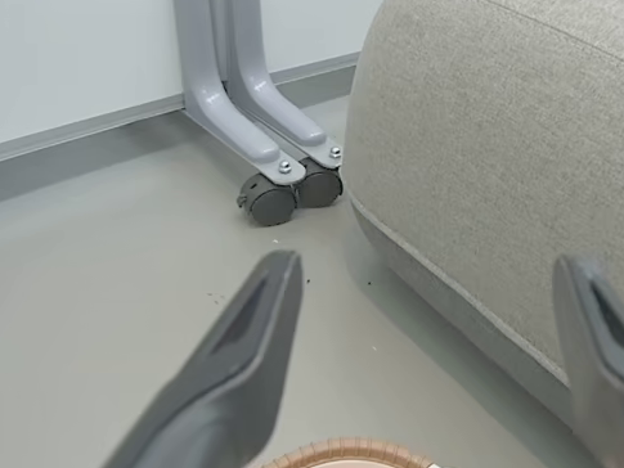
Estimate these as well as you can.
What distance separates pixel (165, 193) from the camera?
Estimated at 31in.

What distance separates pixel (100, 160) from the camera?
Estimated at 32in.

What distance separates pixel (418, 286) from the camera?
Estimated at 22in.

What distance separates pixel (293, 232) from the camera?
Estimated at 29in.

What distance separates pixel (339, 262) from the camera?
Estimated at 27in.

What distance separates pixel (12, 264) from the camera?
Estimated at 27in.

